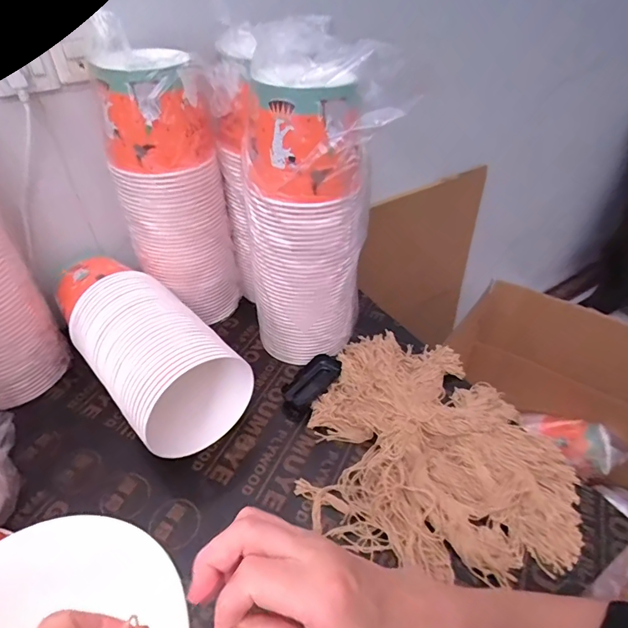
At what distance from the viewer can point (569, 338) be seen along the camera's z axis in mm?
1101

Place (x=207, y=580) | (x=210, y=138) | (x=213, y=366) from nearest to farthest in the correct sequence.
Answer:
(x=207, y=580)
(x=213, y=366)
(x=210, y=138)

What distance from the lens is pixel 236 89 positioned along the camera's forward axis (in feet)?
2.041

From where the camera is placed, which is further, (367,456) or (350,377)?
(350,377)

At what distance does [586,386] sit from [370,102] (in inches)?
39.78

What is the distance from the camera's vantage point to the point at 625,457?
1.148 metres

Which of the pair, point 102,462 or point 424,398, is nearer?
point 102,462

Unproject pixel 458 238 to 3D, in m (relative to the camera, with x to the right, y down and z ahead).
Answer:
(0.479, -0.251, 1.451)

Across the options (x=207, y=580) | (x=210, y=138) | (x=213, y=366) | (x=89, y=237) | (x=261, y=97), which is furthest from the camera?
(x=89, y=237)

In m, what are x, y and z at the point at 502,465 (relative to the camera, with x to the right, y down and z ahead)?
(0.246, 0.197, 0.570)

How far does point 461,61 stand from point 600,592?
92.9 centimetres

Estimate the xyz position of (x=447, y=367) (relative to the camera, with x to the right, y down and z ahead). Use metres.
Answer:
(0.220, 0.088, 0.718)

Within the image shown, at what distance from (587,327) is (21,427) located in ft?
3.863

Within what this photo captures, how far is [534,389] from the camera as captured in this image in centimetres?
125.4

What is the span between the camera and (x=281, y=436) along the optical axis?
0.642 metres

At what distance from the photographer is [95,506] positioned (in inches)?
22.36

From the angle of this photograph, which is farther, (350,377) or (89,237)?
(89,237)

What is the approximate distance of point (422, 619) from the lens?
267mm

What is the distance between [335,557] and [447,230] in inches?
51.85

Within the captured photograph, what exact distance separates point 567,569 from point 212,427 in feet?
1.539

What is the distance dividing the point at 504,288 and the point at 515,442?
595mm

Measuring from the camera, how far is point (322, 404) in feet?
2.215

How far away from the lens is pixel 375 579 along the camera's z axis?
26.3 cm
